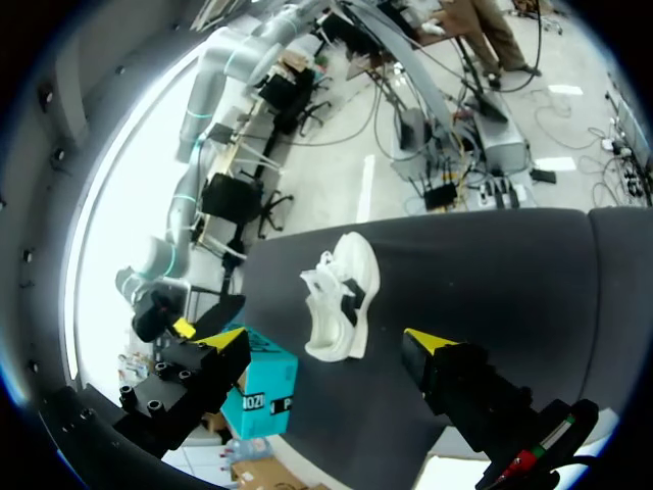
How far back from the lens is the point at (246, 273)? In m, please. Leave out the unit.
0.965

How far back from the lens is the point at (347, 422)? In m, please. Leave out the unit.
0.386

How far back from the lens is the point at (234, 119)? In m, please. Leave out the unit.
3.043

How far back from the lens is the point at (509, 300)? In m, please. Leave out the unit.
0.256

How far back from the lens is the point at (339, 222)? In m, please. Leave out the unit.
1.761

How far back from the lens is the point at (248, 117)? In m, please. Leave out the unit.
2.675

